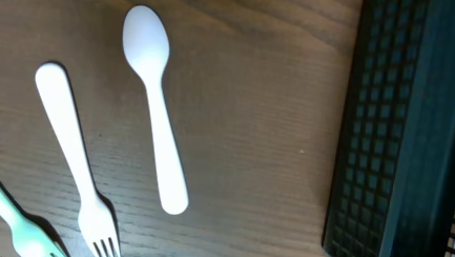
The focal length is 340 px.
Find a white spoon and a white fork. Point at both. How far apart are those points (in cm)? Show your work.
White spoon: at (145, 36), depth: about 25.3 cm
White fork: at (96, 220), depth: about 27.0 cm
Gap in the image plane: about 14.5 cm
Depth gap = 27.0 - 25.3 = 1.7 cm
Straight-line distance = sqrt(gap in the image plane^2 + depth gap^2) = sqrt(14.5^2 + 1.7^2) = 14.6 cm
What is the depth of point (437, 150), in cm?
29.2
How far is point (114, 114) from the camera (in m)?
0.26
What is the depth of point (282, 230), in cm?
29.3
